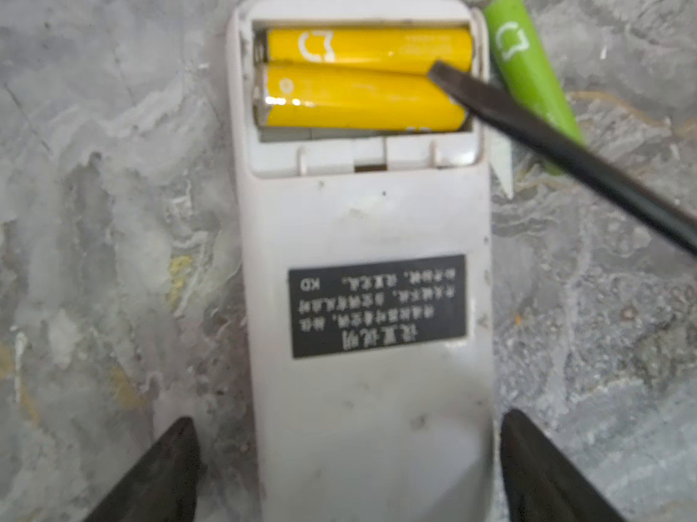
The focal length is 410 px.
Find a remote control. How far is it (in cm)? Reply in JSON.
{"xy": [364, 217], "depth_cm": 8.1}
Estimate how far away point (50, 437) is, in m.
0.09
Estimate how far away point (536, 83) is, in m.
0.10
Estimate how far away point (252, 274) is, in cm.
8.0
